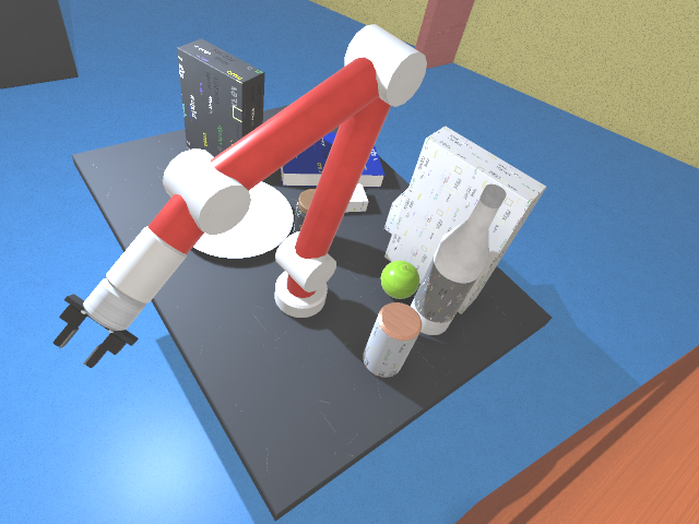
Prompt: Of the surface at (x=501, y=319) and the box at pixel (x=452, y=200), which is a longer way from the camera?
Response: The more distant is the surface at (x=501, y=319).

Prompt: Given the can at pixel (x=391, y=338) and the surface at (x=178, y=428), return the one closer to the camera.
Response: Should be the can at pixel (x=391, y=338).

Prompt: What's the camera's distance to the surface at (x=412, y=277)? (in centimetres)
Response: I'd estimate 83.2 cm.

Prompt: So which is further, the surface at (x=260, y=218) or the surface at (x=340, y=204)?
Response: The surface at (x=260, y=218) is further.

Prompt: What is the depth value of the bottle at pixel (x=457, y=264)? (in centimetres)
Response: 69.5 cm.

Prompt: What's the depth to the surface at (x=22, y=269)? (in centimetres)
Response: 162.6 cm, roughly.

